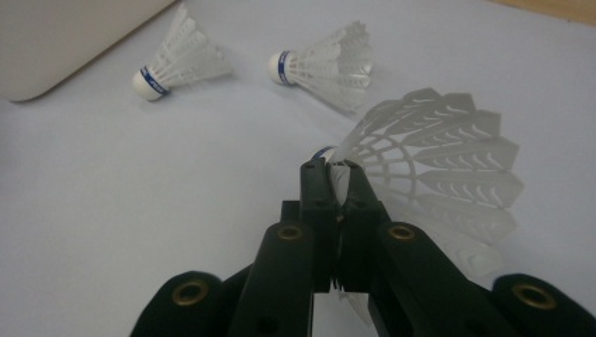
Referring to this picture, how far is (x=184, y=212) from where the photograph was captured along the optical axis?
20.7cm

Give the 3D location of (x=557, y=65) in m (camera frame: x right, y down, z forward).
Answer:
(0.207, -0.082, 0.242)

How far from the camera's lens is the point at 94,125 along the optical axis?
257mm

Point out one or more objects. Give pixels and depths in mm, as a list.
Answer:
- white shuttlecock (429, 169): 148 mm

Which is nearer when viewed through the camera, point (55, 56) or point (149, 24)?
point (55, 56)

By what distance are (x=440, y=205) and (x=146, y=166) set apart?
20.1cm

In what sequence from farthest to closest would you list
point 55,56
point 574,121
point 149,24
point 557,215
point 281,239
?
point 149,24, point 55,56, point 574,121, point 557,215, point 281,239

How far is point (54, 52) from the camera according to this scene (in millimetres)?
263

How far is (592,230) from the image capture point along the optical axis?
17.6 cm

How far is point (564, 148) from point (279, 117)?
19.9 cm

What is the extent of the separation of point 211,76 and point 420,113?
18.8 centimetres

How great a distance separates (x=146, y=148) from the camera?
0.783ft

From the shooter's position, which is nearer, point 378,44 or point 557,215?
point 557,215

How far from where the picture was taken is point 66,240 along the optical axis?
20.5cm

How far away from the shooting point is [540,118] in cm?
21.8

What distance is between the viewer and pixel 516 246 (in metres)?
0.176

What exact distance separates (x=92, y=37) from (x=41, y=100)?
74 millimetres

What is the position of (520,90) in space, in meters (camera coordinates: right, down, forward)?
(0.171, -0.060, 0.232)
